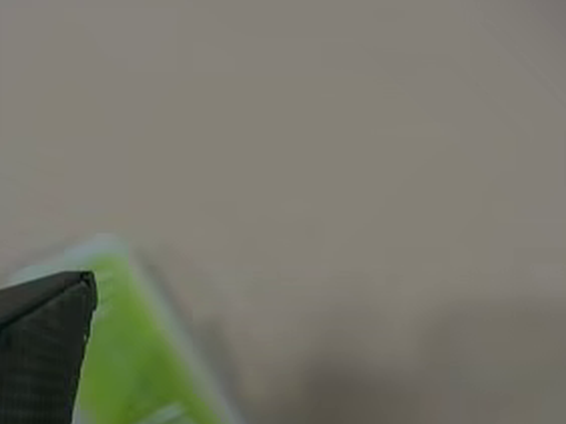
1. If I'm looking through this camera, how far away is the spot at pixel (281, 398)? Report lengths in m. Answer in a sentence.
Looking through the camera, the spot at pixel (281, 398) is about 0.141 m away.
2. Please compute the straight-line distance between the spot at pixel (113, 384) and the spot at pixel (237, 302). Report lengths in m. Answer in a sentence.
distance from the spot at pixel (113, 384) to the spot at pixel (237, 302) is roughly 0.029 m
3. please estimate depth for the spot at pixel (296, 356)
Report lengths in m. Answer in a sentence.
The spot at pixel (296, 356) lies at roughly 0.146 m from the camera.
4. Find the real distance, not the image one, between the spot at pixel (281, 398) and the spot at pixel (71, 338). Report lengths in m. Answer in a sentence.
A string stretched from the spot at pixel (281, 398) to the spot at pixel (71, 338) would measure 0.057 m.
